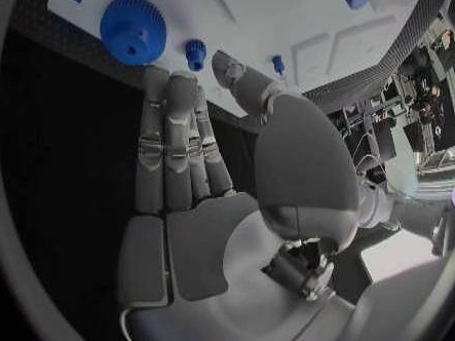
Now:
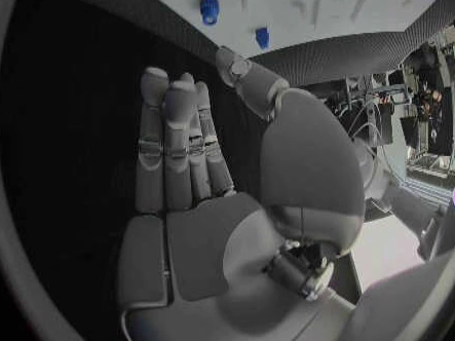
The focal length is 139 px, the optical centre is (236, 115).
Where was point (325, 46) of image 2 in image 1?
[310, 95]
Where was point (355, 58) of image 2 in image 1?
[341, 95]
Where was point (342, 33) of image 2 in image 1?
[322, 84]
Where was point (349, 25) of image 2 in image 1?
[326, 78]
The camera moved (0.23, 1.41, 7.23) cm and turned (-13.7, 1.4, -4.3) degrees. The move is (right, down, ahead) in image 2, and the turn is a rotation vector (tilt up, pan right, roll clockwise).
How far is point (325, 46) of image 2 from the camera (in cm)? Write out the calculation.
Same point in image 1: (310, 95)
Lens distortion: too large to triangulate
Depth ≈ 25.3 cm
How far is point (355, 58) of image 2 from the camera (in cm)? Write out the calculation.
Same point in image 1: (341, 95)
Lens distortion: too large to triangulate
Depth ≈ 29.9 cm
